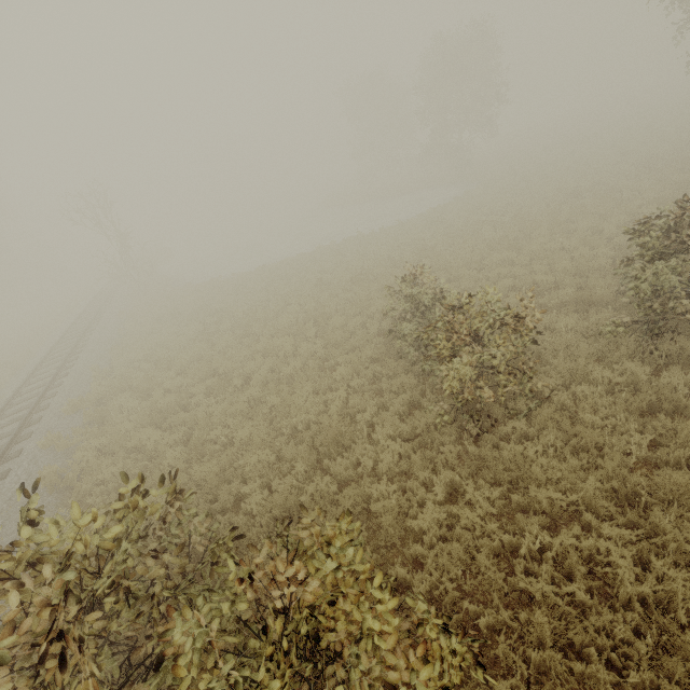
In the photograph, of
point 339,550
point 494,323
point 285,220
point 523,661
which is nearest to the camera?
point 339,550

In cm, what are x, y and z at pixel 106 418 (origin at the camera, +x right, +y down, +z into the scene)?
(-785, 243, 1134)

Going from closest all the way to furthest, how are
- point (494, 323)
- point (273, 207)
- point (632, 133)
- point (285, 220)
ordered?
point (494, 323) → point (632, 133) → point (285, 220) → point (273, 207)

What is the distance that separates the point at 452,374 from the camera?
605cm

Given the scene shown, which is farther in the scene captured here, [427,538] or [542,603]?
[427,538]

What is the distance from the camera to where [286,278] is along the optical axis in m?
19.7

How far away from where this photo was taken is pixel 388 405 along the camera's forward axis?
26.4 feet

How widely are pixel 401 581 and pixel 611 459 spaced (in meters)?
3.86

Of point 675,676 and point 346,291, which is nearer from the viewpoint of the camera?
point 675,676

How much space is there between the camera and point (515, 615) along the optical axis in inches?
164

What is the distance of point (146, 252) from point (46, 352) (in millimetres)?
32425

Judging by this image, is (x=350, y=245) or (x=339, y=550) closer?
(x=339, y=550)

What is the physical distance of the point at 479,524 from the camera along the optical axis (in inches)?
206

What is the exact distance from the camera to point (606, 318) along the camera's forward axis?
804cm

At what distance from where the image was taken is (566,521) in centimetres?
518

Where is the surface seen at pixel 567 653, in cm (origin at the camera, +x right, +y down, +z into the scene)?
(258, 357, 399)

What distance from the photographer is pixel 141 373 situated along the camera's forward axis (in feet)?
45.0

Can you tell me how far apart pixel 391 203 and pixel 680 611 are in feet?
113

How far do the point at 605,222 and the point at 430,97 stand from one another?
2573 centimetres
